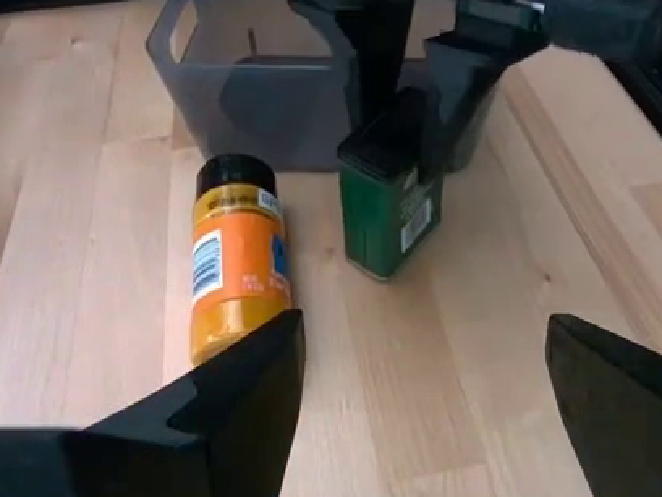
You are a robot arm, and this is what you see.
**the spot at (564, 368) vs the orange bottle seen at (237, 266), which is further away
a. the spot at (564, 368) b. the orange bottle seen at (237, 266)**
b. the orange bottle seen at (237, 266)

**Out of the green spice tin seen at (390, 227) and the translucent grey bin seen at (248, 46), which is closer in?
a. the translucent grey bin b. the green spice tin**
b. the green spice tin

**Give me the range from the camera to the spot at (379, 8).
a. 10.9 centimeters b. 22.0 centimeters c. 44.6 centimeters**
b. 22.0 centimeters

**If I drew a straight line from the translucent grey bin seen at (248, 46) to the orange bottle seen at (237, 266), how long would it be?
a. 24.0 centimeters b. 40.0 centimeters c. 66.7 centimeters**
a. 24.0 centimeters

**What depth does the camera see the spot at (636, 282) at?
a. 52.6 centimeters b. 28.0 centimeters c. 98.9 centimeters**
b. 28.0 centimeters

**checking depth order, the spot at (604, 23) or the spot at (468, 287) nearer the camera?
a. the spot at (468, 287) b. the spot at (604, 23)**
b. the spot at (604, 23)

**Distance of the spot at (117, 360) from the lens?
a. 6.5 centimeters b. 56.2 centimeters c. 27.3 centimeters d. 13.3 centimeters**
c. 27.3 centimeters

